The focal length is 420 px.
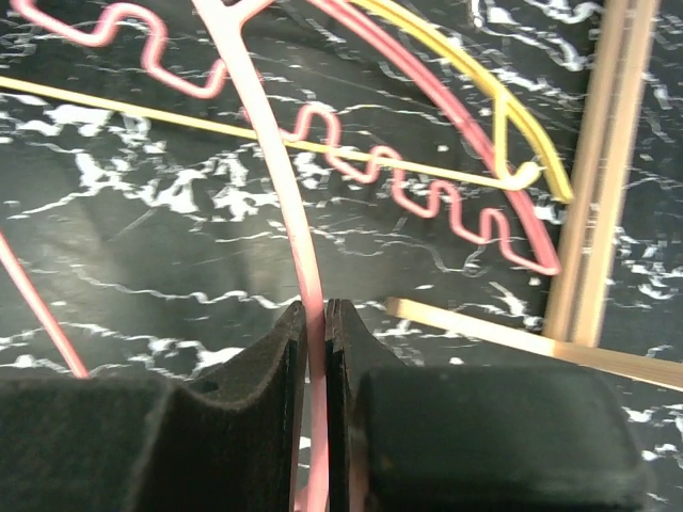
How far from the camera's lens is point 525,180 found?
0.259 m

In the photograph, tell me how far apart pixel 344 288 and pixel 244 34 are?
17.8 cm

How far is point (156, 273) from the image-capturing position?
0.249 metres

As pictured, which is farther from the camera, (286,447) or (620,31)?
(620,31)

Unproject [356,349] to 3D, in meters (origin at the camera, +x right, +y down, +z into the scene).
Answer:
(0.003, 0.020, 0.094)

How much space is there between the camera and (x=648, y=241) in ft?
1.187

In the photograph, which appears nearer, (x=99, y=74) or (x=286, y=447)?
(x=286, y=447)

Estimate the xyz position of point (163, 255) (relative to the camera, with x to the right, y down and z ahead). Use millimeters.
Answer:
(-107, -3, 251)

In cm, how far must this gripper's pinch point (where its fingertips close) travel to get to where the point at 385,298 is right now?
14.6

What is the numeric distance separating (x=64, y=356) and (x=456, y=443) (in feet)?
0.869

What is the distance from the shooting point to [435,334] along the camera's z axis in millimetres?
300

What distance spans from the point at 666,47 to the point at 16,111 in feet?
1.671

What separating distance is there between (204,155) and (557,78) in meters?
0.287

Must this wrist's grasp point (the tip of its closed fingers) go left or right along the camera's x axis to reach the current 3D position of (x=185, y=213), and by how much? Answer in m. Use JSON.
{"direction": "left", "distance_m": 0.088}

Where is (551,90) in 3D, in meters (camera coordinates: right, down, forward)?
(0.170, -0.138, 0.338)

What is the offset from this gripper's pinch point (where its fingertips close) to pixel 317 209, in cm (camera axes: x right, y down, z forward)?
(-0.8, -5.0, 12.9)

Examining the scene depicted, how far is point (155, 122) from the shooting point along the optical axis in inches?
9.93

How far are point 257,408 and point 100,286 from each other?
0.719ft

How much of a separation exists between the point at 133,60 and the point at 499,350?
31.5 cm

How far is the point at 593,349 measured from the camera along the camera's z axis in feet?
0.880

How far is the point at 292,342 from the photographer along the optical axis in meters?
0.104

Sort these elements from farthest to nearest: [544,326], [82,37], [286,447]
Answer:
[544,326] → [82,37] → [286,447]

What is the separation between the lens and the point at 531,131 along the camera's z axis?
269mm

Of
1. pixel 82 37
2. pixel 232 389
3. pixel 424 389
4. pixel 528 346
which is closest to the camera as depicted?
pixel 424 389

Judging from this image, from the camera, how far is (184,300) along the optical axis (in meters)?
0.253

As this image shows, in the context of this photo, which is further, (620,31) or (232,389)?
(620,31)

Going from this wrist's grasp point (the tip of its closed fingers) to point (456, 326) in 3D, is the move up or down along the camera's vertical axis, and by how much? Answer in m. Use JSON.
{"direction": "down", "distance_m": 0.027}
